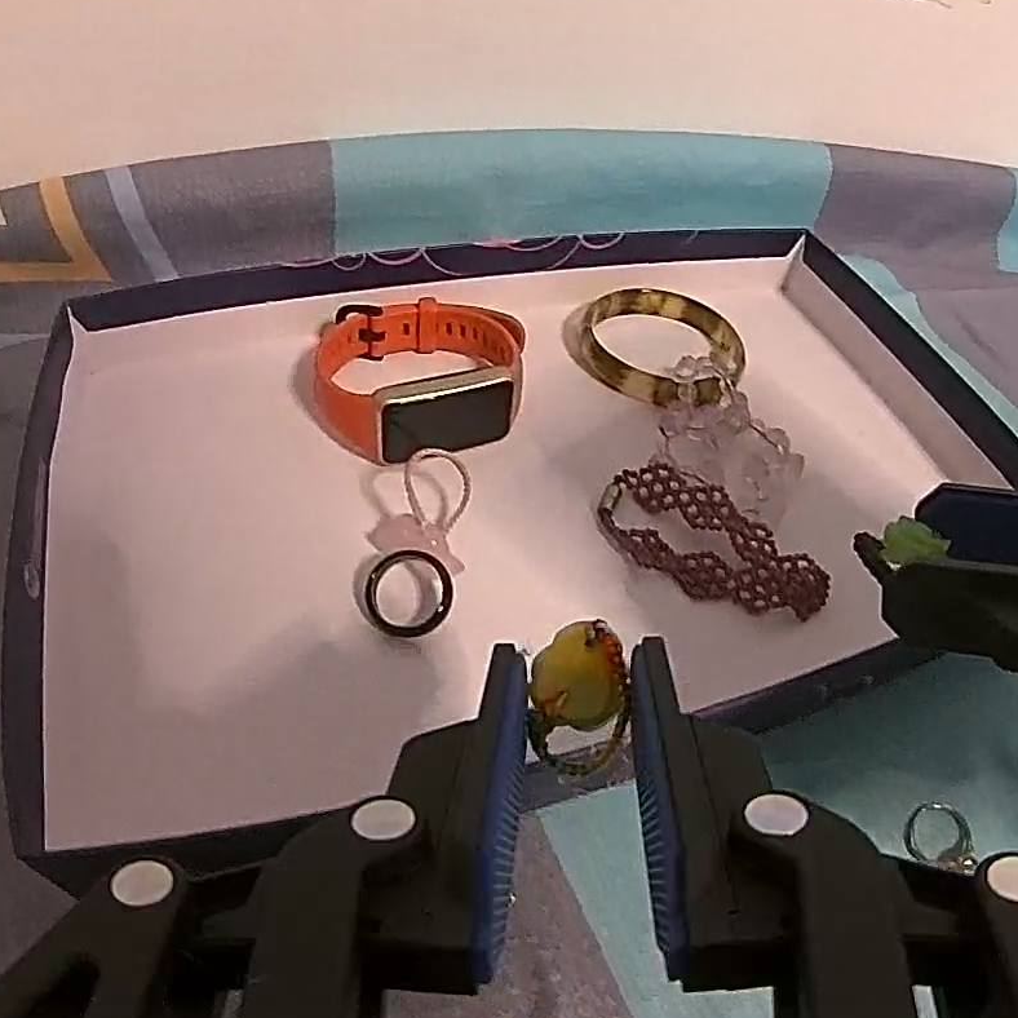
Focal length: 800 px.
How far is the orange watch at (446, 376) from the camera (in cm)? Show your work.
True size ≈ 6.1 cm
Endpoints: (314, 389), (521, 370)
Apparent size = √((521 - 314)² + (389 - 370)²) = 208 px
Depth = focal length · true size / apparent size = 800 · 6.1 / 208 = 23.5 cm
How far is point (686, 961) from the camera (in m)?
0.067
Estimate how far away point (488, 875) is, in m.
0.073
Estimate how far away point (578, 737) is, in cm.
12.5
